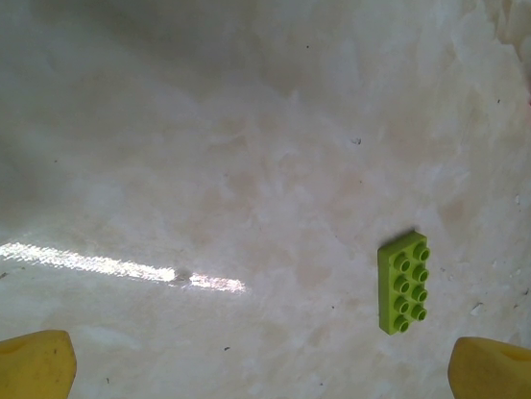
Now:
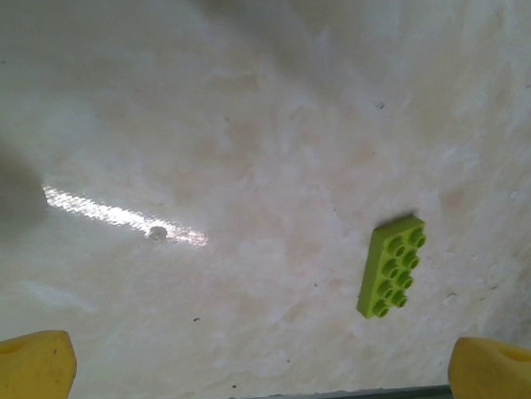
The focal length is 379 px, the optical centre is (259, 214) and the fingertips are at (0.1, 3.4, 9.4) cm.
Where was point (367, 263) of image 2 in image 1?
[379, 281]
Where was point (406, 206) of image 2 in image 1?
[405, 224]
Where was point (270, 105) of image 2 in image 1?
[260, 157]
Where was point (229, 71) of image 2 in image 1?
[222, 138]
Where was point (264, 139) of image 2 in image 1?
[260, 185]
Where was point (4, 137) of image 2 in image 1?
[58, 214]
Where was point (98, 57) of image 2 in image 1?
[120, 144]
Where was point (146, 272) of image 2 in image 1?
[177, 309]
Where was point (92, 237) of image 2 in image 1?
[130, 284]
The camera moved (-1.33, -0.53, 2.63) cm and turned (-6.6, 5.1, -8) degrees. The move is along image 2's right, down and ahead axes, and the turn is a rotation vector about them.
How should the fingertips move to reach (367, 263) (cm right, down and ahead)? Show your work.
Match in image 1: (379, 281)
Lens distortion: small
Corrected for the turn = (379, 281) rotated by (6.6, -5.1, 8) degrees = (334, 249)
Parallax in x = 334 − 367 = -33 px
Pixels from centre = 334 − 259 = 75 px
Depth = (focal length × move right − pixels from centre × move ahead) ÷ parallax = (379 × (-1.33) − 75 × 2.63) ÷ (-33) = (-504.07 − 197.25) ÷ (-33) = -701.32 ÷ (-33) = 21.3 cm
Right of the camera = (x − centre x) × depth ÷ focal length = (367 − 259) × 21.3 ÷ 379 = 6.1 cm
Down from the camera = (y − centre y) × depth ÷ focal length = (263 − 214) × 21.3 ÷ 379 = 2.8 cm
Offset = (right, down, depth) − fingertips = (6.1, 2.8, 21.3) − (0.1, 3.4, 9.4) = (6.0, -0.6, 11.9) cm
Between the fingers? no
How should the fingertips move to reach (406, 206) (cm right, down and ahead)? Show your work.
Match in image 1: (405, 224)
Lens distortion: small
Corrected for the turn = (405, 224) rotated by (6.6, -5.1, 8) degrees = (368, 198)
Parallax in x = 368 − 406 = -38 px
Pixels from centre = 368 − 259 = 109 px
Depth = (focal length × move right − pixels from centre × move ahead) ÷ parallax = (379 × (-1.33) − 109 × 2.63) ÷ (-38) = (-504.07 − 286.67) ÷ (-38) = -790.74 ÷ (-38) = 20.8 cm
Right of the camera = (x − centre x) × depth ÷ focal length = (406 − 259) × 20.8 ÷ 379 = 8.1 cm
Down from the camera = (y − centre y) × depth ÷ focal length = (206 − 214) × 20.8 ÷ 379 = -0.4 cm
Offset = (right, down, depth) − fingertips = (8.1, -0.4, 20.8) − (0.1, 3.4, 9.4) = (8.0, -3.8, 11.4) cm
Between the fingers? no
